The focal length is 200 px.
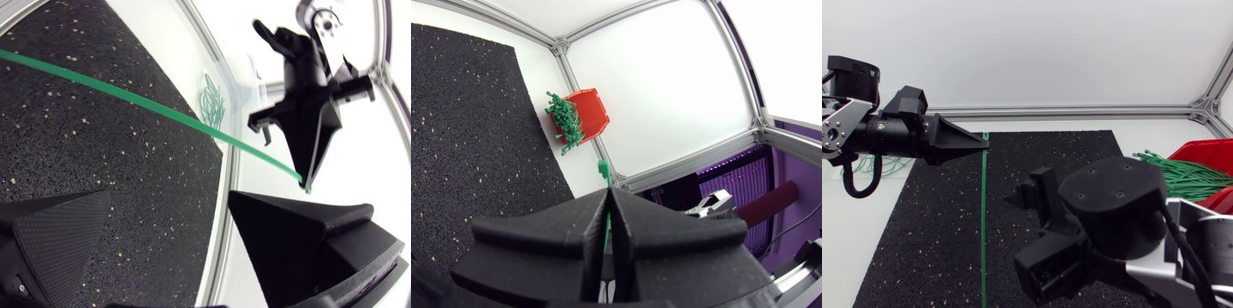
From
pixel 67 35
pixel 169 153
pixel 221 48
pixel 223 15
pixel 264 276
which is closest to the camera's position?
pixel 264 276

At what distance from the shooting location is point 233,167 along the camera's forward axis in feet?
2.27

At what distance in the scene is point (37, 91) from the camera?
143 mm

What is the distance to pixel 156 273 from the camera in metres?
0.30

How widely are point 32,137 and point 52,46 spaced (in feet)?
0.38

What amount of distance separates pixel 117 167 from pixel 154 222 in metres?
0.12

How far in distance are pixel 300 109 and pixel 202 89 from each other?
0.42m

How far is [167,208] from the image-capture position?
348 millimetres

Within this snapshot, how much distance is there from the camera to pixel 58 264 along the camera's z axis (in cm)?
4.5

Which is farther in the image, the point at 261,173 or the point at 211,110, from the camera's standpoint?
the point at 261,173

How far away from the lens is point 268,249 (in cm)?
6.9

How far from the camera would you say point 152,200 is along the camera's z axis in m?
0.31

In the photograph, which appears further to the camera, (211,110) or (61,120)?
(211,110)

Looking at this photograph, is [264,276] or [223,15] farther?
[223,15]

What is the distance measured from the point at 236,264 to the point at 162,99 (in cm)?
52.9

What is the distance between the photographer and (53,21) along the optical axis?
0.15 metres

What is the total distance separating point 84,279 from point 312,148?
29.1cm

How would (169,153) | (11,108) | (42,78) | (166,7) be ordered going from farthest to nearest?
(166,7) → (169,153) → (42,78) → (11,108)

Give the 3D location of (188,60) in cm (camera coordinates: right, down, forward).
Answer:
(-4.0, -26.6, 50.8)

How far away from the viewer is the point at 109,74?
0.24 metres

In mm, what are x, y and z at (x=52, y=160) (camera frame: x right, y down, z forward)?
(-162, 9, 162)

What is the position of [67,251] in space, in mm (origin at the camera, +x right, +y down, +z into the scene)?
(-49, 38, 52)

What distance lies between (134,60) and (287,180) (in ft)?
1.90
